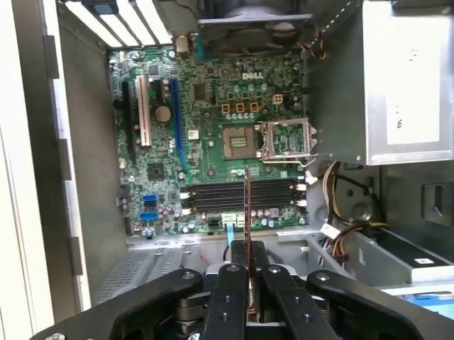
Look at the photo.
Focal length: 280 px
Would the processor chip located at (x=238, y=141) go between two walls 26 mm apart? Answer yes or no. no
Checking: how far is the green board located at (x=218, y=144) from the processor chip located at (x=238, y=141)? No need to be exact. 27 mm
